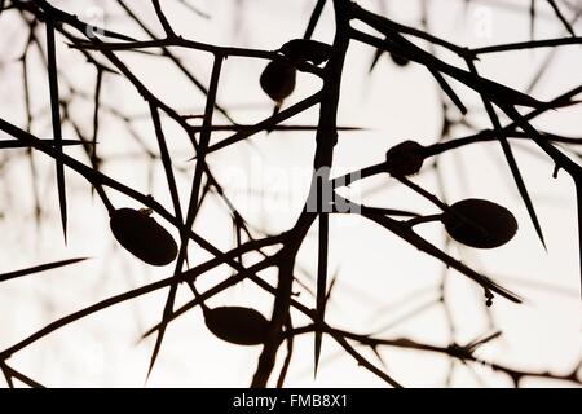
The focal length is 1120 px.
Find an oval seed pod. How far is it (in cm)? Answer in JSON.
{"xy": [480, 223], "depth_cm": 50.4}
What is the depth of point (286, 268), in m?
0.45
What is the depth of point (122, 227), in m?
0.53
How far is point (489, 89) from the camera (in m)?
0.47
